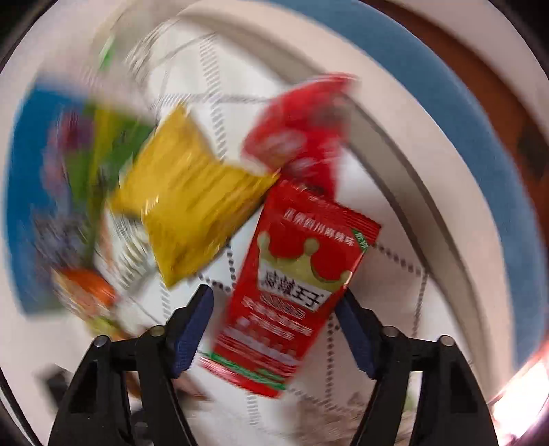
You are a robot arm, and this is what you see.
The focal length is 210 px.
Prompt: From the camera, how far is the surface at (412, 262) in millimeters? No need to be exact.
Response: 89 mm

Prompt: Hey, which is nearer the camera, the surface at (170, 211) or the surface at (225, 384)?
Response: the surface at (170, 211)

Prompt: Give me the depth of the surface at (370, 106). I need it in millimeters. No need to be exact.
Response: 86 mm

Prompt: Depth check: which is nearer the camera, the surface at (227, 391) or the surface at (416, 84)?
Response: the surface at (416, 84)

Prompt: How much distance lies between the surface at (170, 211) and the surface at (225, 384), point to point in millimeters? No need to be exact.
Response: 145 mm

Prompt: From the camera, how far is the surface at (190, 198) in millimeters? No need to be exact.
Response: 112 mm

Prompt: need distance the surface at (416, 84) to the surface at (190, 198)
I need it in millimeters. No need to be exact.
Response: 145 mm

